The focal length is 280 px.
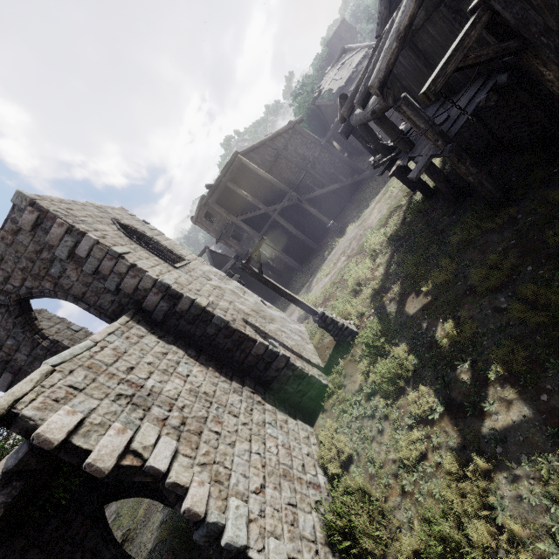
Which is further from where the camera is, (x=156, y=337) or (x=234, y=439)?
(x=156, y=337)

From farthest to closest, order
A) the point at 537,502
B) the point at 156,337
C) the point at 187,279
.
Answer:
the point at 187,279
the point at 156,337
the point at 537,502

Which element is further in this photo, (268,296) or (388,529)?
(268,296)

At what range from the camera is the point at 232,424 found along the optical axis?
23.0ft

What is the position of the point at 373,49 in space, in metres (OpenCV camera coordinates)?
(3.50, -8.57, 10.41)

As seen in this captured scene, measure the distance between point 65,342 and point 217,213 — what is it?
51.0 feet

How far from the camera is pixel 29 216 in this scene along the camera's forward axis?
8234mm

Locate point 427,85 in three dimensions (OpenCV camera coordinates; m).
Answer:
(2.02, -2.65, 3.82)

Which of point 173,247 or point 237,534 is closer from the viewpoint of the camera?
point 237,534

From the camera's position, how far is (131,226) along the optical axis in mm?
11883

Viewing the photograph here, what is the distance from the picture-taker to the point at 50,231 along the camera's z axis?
330 inches

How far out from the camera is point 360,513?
5.58 m

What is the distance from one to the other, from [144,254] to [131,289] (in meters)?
1.70

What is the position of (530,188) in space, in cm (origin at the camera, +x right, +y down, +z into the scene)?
(701, -255, 780)

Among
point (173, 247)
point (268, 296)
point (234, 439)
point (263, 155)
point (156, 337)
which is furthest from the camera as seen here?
point (268, 296)

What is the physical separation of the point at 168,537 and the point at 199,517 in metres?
11.9

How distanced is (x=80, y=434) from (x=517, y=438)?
727 centimetres

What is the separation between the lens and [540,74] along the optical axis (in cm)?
398

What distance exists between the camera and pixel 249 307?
39.6 ft

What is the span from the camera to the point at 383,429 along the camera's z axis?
7.17m

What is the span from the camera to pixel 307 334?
14.3 m

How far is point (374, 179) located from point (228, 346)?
65.2 ft

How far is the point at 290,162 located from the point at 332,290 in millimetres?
14972
